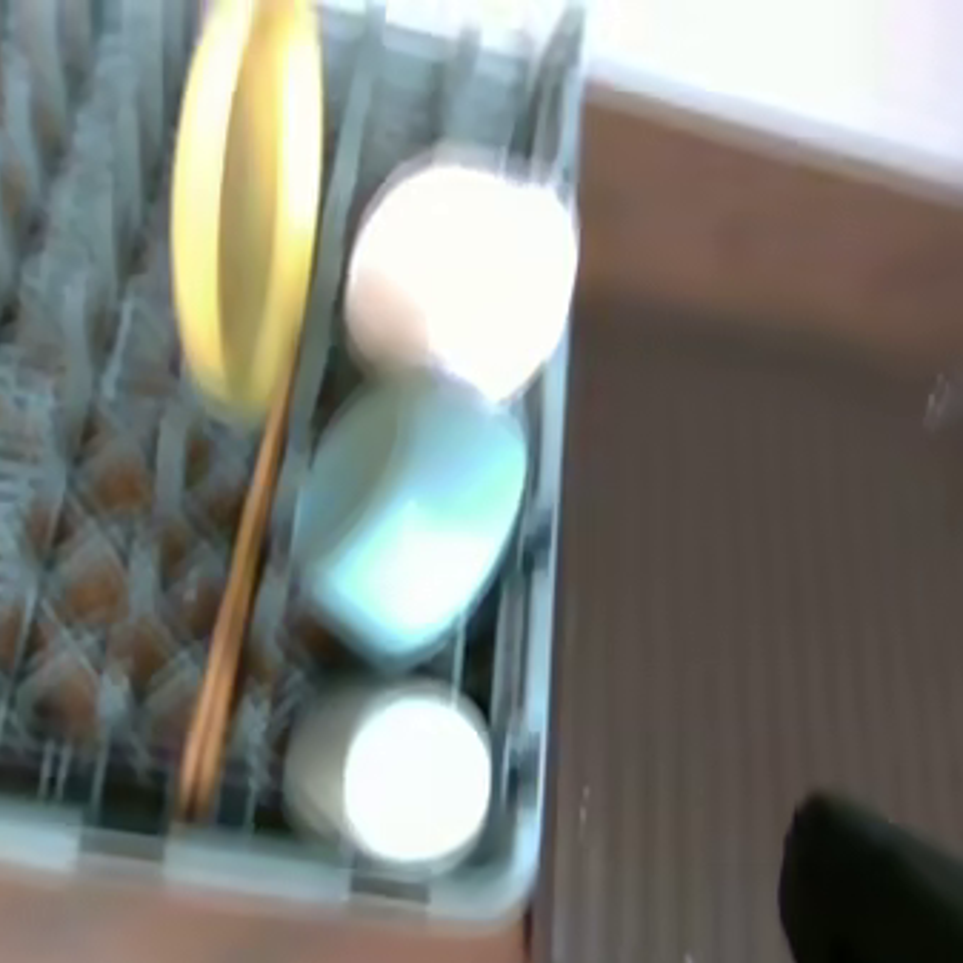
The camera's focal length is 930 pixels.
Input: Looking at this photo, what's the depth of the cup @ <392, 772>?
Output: Around 13.4in.
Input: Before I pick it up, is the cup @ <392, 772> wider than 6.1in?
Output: no
